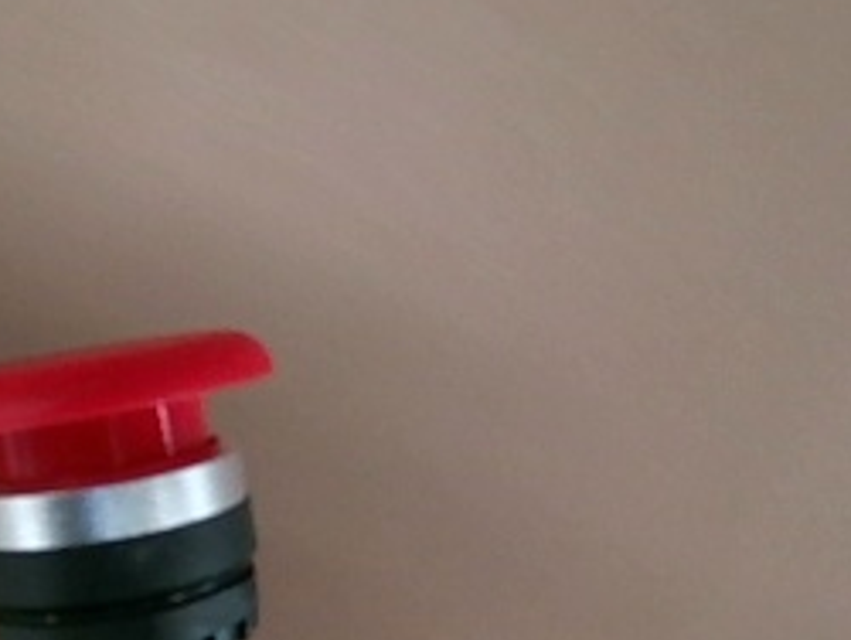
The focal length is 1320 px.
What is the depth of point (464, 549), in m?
0.332
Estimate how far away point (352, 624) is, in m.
0.332
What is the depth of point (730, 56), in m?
0.315
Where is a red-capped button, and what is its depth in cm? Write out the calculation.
Position in the image: (103, 413)
Opposite edges: (79, 353), (101, 481)
Size in the image = √((101 − 79)² + (481 − 353)²) = 130 px
Actual size ≈ 1.3 cm
Distance = focal length × actual size ÷ size in the image = 1320 × 1.3 ÷ 130 = 13.2 cm
